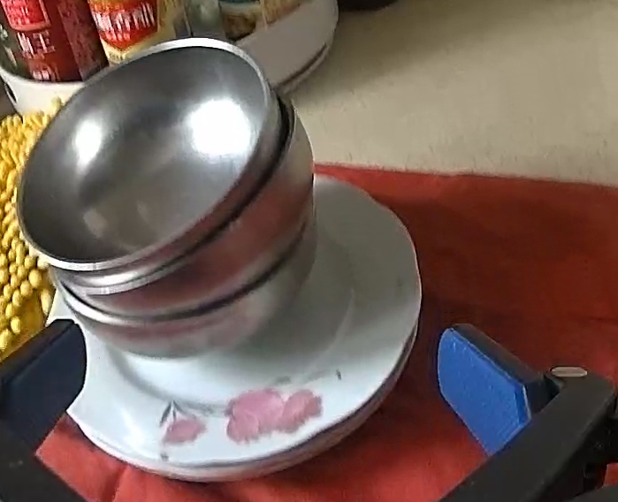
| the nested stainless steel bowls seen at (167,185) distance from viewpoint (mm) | 252 |
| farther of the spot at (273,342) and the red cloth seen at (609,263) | red cloth seen at (609,263) |
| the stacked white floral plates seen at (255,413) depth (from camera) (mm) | 252 |
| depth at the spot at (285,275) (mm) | 245 |
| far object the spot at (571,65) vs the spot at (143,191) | spot at (571,65) |
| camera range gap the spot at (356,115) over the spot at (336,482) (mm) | 195 |
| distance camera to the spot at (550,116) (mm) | 418 |
